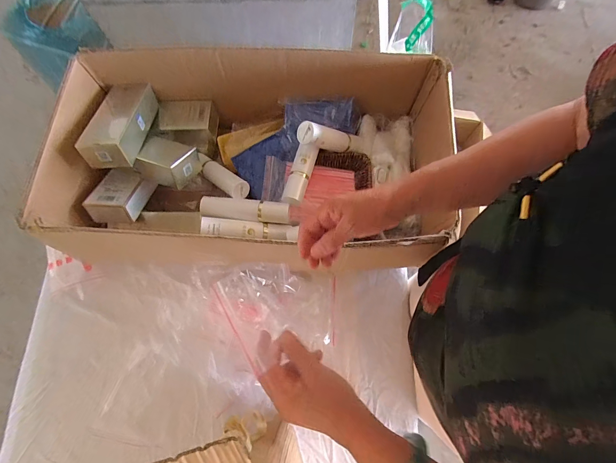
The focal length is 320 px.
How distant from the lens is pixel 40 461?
0.583 metres

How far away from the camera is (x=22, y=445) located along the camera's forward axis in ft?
1.941

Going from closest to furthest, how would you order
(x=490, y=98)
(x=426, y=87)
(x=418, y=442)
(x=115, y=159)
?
(x=418, y=442)
(x=115, y=159)
(x=426, y=87)
(x=490, y=98)

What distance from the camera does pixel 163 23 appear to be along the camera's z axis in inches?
29.17

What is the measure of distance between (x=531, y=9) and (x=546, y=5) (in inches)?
4.31

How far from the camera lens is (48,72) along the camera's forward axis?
1097 mm

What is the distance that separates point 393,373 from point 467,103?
1.413m

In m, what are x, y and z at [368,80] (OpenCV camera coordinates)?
(0.119, -0.294, 0.622)

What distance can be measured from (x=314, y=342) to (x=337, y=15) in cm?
71.5

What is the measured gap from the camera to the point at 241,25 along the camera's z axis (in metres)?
0.742

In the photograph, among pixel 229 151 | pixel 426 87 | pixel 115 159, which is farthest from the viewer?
pixel 229 151

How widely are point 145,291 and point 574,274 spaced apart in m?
0.701

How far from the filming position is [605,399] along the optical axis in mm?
161

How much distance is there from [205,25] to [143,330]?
696mm

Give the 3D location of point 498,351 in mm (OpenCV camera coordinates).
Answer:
(127, 80, 212)

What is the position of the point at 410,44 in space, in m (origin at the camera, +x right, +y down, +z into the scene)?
(0.386, -0.706, 1.199)

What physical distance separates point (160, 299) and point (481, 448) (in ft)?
1.962

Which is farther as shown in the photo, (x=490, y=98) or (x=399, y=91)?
(x=490, y=98)

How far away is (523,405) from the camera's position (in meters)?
0.191

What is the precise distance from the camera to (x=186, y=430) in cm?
60.7

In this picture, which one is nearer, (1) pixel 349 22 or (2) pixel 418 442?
(2) pixel 418 442

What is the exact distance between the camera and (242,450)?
31.0 cm
